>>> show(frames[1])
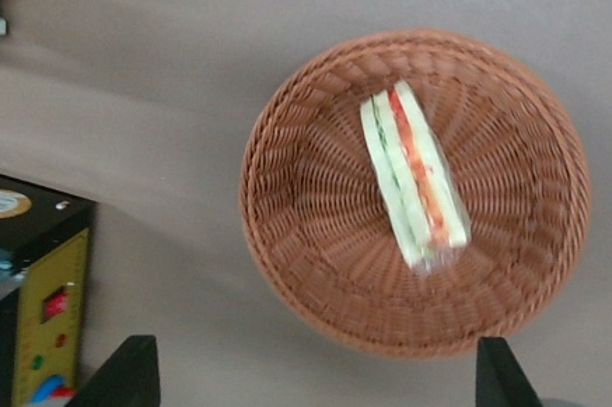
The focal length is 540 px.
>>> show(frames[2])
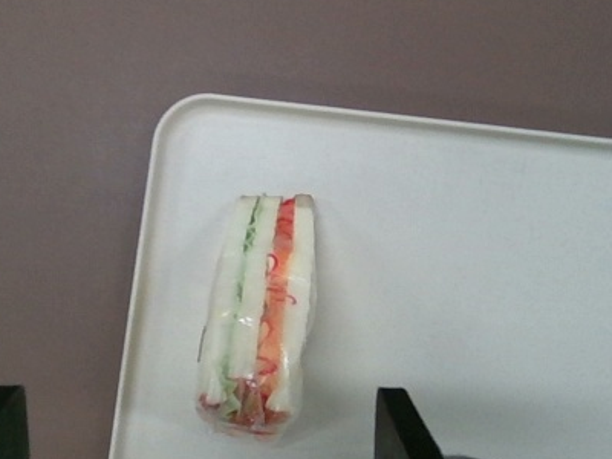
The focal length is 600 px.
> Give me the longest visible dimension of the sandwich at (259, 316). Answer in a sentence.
I make the sandwich at (259, 316) about 137 millimetres.
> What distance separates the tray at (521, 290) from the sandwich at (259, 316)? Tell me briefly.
164 millimetres
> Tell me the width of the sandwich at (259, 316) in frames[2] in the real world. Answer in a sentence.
That'd be about 56 millimetres.
